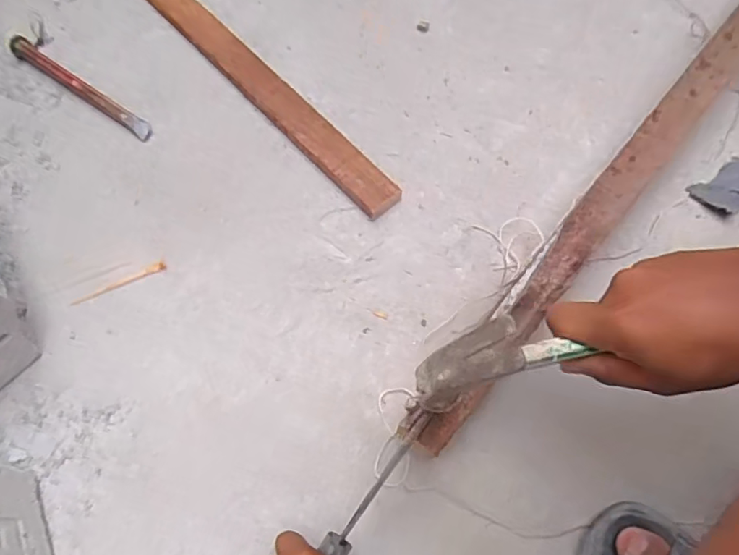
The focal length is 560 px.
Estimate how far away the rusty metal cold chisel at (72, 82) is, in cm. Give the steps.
Edges: (10, 40), (151, 137)
Real span ≈ 17.6 cm
Span in pixels = √((151 − 10)² + (137 − 40)²) = 171 px
Distance from the camera = focal length × real span ÷ span in pixels = 560 × 17.6 ÷ 171 = 57.6 cm
